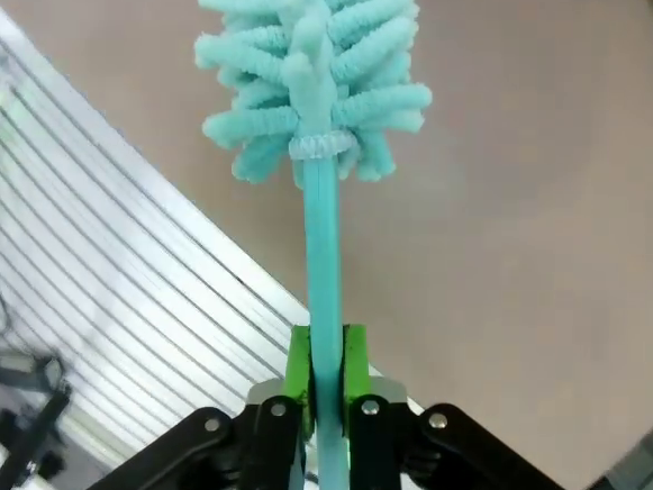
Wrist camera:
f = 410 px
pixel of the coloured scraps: not in this picture
pixel [319, 232] depth (from camera) (inches): 4
farther object (pixel [590, 112] | pixel [42, 100]): pixel [42, 100]
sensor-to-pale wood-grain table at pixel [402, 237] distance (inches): not visible
teal fluffy duster pixel: [309, 66]
